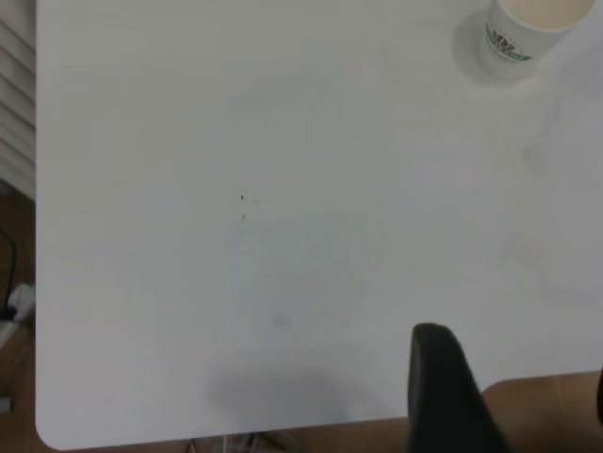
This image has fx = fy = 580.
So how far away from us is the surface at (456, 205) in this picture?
approximately 588 mm
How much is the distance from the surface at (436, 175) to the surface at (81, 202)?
approximately 373 mm
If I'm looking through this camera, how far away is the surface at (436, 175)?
approximately 595 mm
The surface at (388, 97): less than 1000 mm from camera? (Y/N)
Y
